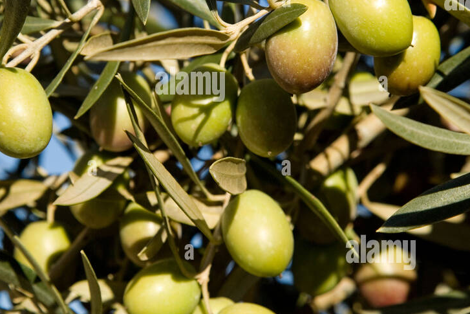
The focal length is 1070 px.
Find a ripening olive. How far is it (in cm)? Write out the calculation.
Pixel: (304, 49)
Opposite edges: (287, 91), (322, 2)
Apparent span = √((322 - 287)² + (91 - 2)²) = 96 px
Real span ≈ 2.1 cm
Depth = focal length × real span / apparent span = 1070 × 2.1 / 96 = 23.4 cm
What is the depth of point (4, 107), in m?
0.24
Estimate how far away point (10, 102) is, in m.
0.24
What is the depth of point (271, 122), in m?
0.26
